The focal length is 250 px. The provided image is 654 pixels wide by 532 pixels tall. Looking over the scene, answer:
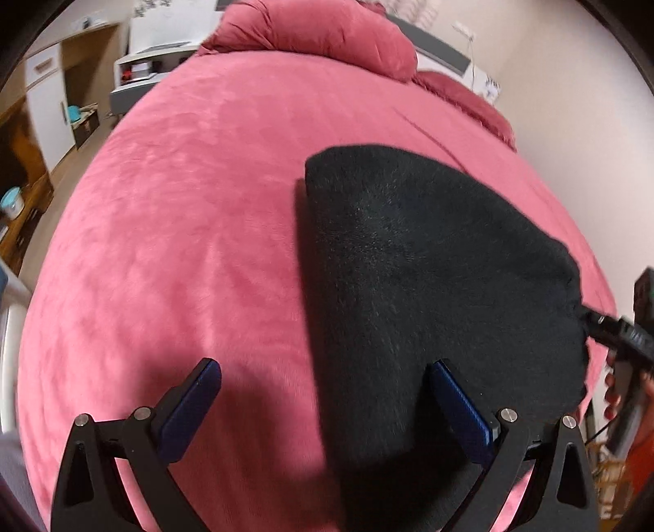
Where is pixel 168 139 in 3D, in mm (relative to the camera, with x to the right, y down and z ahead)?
(-191, -178, 230)

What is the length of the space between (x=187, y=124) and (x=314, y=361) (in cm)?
33.4

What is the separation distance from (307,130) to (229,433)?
342mm

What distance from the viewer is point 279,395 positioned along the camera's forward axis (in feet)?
0.43

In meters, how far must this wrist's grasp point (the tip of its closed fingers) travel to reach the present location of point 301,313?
0.04

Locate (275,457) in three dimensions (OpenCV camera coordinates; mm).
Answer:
(-26, 96, 112)

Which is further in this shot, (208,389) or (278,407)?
(278,407)

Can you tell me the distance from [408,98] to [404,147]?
476 mm

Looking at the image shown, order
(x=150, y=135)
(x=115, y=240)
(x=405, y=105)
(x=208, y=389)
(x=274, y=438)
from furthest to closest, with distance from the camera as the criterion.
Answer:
(x=405, y=105), (x=150, y=135), (x=115, y=240), (x=274, y=438), (x=208, y=389)

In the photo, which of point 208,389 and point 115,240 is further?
point 115,240

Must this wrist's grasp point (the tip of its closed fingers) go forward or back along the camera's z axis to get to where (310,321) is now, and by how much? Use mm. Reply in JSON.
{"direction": "forward", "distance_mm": 28}

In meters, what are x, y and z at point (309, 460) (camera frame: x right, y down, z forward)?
(-0.007, 0.099, 0.115)

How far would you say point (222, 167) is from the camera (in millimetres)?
213

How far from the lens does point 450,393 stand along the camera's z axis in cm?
8.6

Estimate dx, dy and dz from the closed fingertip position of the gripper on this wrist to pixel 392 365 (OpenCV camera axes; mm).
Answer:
(33, 4, -18)

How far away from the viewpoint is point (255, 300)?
15.4 cm

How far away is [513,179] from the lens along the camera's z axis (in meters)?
0.55

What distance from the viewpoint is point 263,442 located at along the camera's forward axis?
11.5 cm

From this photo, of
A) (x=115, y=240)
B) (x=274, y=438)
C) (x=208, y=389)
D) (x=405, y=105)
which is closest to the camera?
(x=208, y=389)

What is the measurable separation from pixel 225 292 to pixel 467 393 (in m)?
0.14

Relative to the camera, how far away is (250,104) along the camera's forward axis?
0.31m

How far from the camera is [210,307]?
14.4 centimetres

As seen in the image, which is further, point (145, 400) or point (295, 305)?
point (295, 305)

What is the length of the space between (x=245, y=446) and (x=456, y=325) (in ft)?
0.45

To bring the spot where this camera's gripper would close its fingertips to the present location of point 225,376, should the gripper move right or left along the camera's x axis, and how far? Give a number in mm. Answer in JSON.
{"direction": "left", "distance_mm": 54}

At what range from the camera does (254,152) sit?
0.24 metres

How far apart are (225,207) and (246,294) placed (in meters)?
0.08
